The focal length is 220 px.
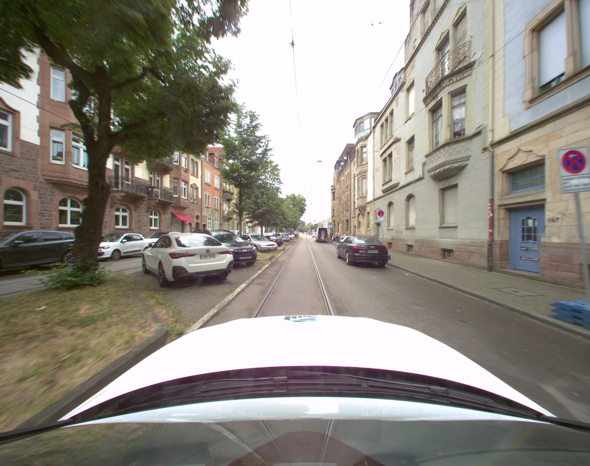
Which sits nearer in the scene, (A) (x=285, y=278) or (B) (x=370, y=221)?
(A) (x=285, y=278)

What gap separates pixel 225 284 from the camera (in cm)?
623

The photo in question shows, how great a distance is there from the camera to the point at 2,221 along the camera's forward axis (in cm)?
1103

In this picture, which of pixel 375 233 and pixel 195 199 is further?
pixel 195 199

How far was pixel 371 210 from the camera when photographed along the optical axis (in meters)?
22.7

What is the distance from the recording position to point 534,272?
22.6ft

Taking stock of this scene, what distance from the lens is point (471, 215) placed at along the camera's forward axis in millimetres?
9173

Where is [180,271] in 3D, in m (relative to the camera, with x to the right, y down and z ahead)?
(-2.97, 0.98, 5.55)

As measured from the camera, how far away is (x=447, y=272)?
8423 mm

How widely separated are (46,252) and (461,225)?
17.6m

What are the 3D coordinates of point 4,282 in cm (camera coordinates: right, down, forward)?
(-907, 155, 680)

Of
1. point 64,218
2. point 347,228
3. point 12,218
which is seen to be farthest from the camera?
point 347,228

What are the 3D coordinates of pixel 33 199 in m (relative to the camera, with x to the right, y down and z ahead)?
(-14.77, -1.74, 12.28)

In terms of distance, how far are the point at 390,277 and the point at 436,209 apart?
5.98 metres

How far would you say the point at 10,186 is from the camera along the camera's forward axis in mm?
11260

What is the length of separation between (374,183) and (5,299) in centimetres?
2276

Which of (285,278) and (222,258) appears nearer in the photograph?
(222,258)

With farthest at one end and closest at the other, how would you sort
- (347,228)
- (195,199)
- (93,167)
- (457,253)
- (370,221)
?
(347,228) → (195,199) → (370,221) → (457,253) → (93,167)

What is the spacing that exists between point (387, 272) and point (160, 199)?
71.0ft

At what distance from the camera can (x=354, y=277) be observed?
303 inches

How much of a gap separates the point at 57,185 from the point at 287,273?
15616 mm

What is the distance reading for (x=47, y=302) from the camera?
4.19 m

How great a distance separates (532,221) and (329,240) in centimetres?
2754
